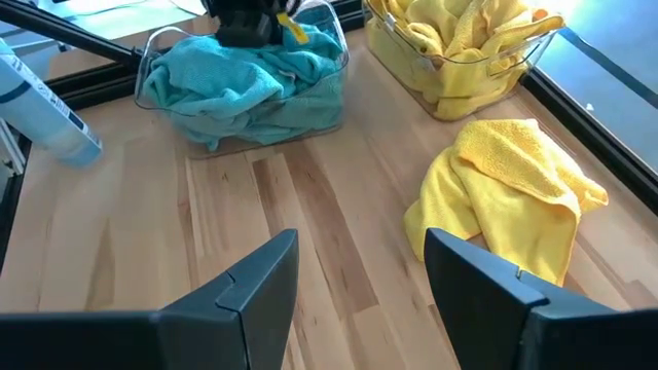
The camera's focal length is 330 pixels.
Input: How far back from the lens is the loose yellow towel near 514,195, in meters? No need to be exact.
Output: 0.37 m.
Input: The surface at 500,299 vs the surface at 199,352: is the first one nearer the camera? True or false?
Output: False.
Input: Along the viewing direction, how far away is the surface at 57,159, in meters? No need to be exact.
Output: 0.49 m.
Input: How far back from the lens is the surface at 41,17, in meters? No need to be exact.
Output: 0.43 m.
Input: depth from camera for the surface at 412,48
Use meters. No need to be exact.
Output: 0.42 m.
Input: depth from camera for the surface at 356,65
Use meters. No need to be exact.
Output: 0.54 m.
